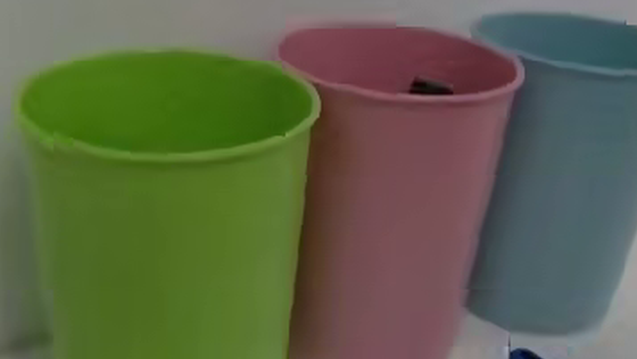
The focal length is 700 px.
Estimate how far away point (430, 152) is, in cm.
42.2
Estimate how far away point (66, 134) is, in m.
0.430
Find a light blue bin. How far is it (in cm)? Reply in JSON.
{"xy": [591, 125], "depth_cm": 49.1}
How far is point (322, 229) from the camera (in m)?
0.460
